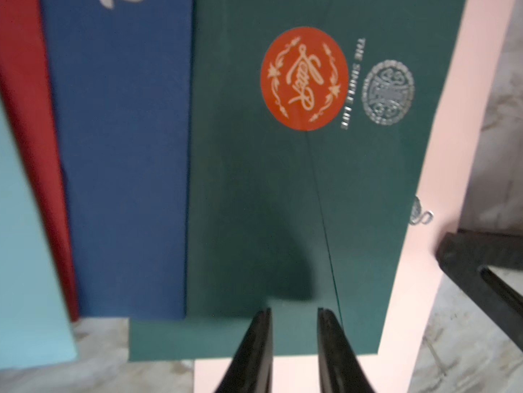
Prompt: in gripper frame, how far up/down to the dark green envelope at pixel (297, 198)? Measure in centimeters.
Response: It's 4.0 centimeters up in the gripper's frame.

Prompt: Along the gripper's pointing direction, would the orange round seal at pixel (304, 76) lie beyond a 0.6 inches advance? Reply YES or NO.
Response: YES

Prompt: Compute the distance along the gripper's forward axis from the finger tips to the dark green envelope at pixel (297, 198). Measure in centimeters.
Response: 2.0 centimeters.

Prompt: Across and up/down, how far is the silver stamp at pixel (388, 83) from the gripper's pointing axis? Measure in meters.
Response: To line the gripper up with the silver stamp at pixel (388, 83) in its own frame, it should move 0.035 meters to the right and 0.078 meters up.

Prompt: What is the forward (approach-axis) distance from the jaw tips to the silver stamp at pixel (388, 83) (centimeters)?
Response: Approx. 3.6 centimeters.

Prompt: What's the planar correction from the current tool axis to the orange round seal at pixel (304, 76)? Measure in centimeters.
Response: Go 0.3 centimeters to the right and 8.1 centimeters up.

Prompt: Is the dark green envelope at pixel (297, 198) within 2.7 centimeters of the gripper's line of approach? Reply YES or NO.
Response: NO

